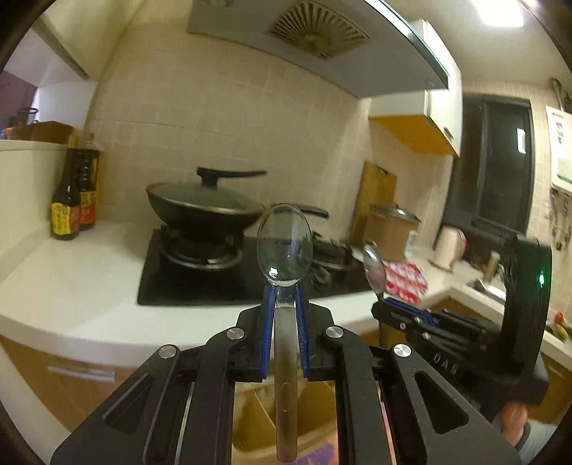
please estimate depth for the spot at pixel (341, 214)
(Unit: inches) Roughly 43.5 inches.
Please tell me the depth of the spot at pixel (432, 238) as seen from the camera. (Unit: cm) Roughly 132.4 centimetres.
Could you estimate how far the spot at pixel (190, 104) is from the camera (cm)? Roughly 62.9 centimetres.
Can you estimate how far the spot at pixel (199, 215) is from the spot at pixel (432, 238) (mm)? Roughly 1526 millimetres.
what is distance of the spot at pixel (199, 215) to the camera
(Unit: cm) Roughly 40.8 centimetres.
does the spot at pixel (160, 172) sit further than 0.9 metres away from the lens No.
